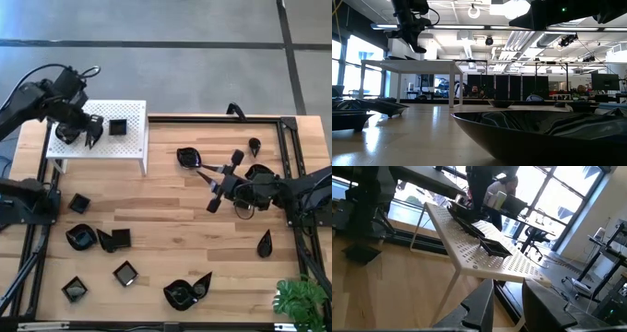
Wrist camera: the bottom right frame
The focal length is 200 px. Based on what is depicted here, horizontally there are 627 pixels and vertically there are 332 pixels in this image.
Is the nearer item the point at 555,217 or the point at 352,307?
the point at 352,307

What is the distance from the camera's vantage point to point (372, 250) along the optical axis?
49.9 centimetres

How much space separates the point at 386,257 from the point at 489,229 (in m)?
0.292

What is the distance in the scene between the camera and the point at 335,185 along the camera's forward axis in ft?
8.693

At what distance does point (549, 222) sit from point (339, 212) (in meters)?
4.475

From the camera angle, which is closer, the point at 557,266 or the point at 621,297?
the point at 621,297

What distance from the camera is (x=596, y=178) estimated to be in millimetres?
4301

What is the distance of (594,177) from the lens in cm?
427.4

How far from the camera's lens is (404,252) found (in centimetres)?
57.8

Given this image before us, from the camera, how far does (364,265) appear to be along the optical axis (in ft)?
1.512

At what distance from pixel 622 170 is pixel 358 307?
5303 mm

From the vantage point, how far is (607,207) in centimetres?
445.3

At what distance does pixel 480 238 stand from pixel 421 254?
0.242 metres

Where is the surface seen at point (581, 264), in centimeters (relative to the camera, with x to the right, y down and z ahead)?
(255.1, 39.2, 484.9)

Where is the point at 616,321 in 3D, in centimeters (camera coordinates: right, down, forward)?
(166.5, 88.7, 232.9)

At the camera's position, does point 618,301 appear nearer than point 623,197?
Yes

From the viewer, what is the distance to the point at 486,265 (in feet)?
1.178

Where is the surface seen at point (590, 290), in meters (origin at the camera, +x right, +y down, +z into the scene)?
(1.916, 0.720, 3.338)

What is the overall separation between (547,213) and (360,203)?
14.225 ft

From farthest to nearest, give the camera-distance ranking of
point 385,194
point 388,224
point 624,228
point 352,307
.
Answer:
point 624,228 > point 388,224 > point 385,194 > point 352,307

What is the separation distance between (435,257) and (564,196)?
4349mm

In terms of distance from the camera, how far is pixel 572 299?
3056mm

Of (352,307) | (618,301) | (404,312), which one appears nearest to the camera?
(352,307)
